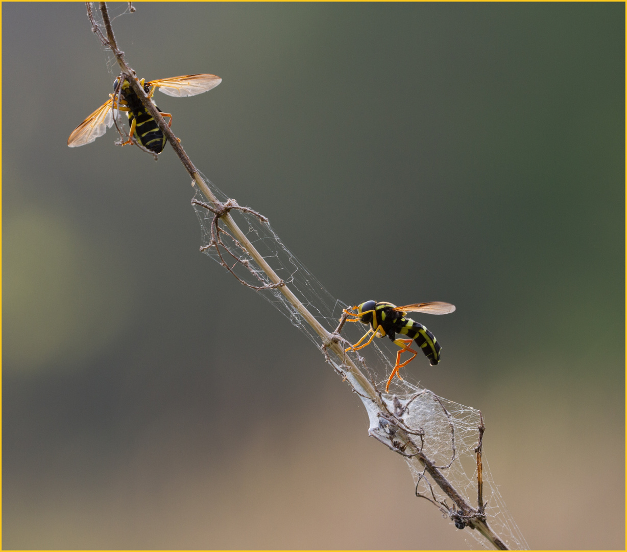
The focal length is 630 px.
(1) What's the depth of the spider web at (403, 397) in this frame?
a) 4.0 cm b) 7.6 cm
Solution: b
(2) How far away does the wasp-like fly at (138, 110) sit from the point where this was shot?
a) 6.9 cm b) 11.6 cm c) 2.5 cm d) 4.1 cm
Solution: a
(3) Estimate the distance between the camera and the surface at (337, 347).
a) 6.2 cm b) 10.1 cm
Solution: a
(4) Find the distance between the surface at (409, 436) and the camera.
a) 12.7 cm b) 8.8 cm c) 4.2 cm d) 6.1 cm
Solution: d
